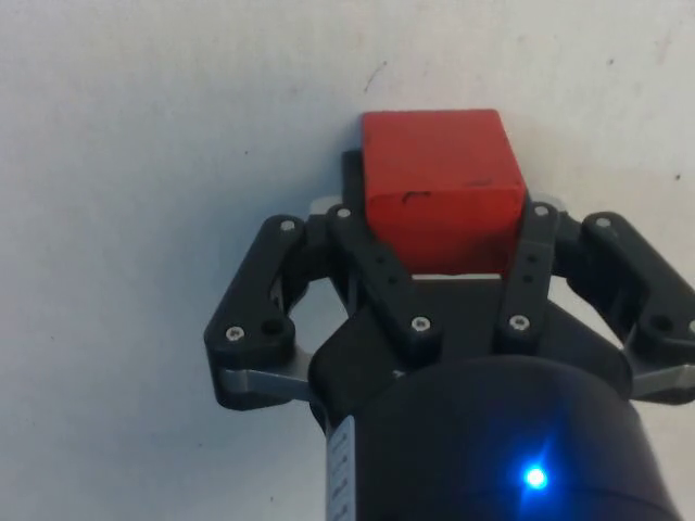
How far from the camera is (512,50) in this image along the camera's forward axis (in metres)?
0.227

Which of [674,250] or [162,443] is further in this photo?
[162,443]

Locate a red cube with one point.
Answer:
(438, 178)

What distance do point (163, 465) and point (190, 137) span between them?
0.226 meters

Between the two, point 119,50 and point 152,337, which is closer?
point 119,50

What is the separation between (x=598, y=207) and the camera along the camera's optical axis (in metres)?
0.273

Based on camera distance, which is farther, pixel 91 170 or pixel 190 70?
pixel 91 170

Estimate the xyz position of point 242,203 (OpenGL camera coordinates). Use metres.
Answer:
(-0.044, 0.028, -0.269)

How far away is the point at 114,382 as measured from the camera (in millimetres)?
343

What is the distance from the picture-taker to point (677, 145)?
0.831ft

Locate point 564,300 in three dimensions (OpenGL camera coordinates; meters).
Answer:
(0.104, -0.014, -0.322)

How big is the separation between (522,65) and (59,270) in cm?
20.9

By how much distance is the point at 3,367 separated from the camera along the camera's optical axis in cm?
33.4

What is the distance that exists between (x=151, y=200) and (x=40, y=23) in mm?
75

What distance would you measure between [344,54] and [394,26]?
0.019 meters

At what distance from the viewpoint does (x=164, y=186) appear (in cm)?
26.3

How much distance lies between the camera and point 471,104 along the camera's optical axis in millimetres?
240

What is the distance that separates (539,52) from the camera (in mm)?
228
